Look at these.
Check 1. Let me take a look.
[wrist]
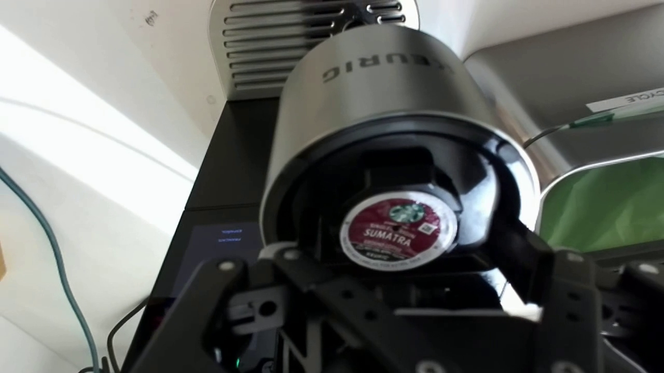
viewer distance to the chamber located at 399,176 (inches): 5.8
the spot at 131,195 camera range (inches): 21.2
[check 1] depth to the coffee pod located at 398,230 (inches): 6.6
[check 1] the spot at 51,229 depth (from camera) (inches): 22.8
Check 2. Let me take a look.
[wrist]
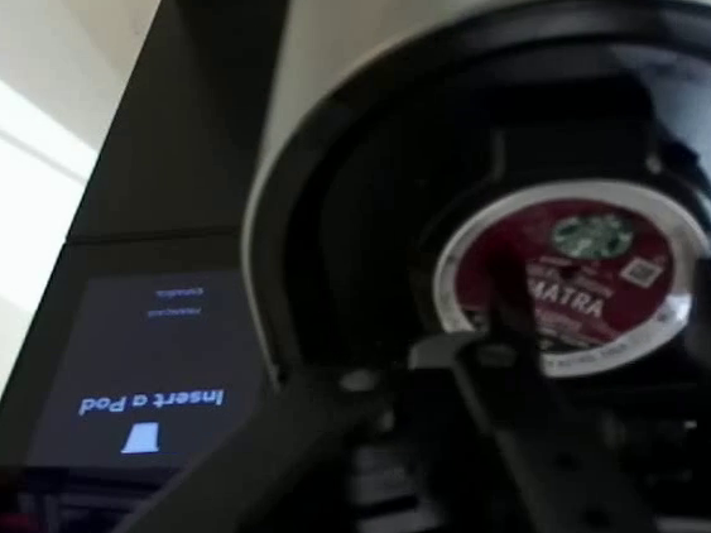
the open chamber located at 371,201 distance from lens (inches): 6.6
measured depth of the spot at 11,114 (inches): 20.1
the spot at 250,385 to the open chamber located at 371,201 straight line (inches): 3.6
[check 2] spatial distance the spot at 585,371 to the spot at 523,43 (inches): 2.9
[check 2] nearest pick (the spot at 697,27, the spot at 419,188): spot at 697,27
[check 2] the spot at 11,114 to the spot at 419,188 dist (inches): 15.8
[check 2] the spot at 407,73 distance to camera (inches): 5.5
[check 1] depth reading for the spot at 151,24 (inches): 15.2
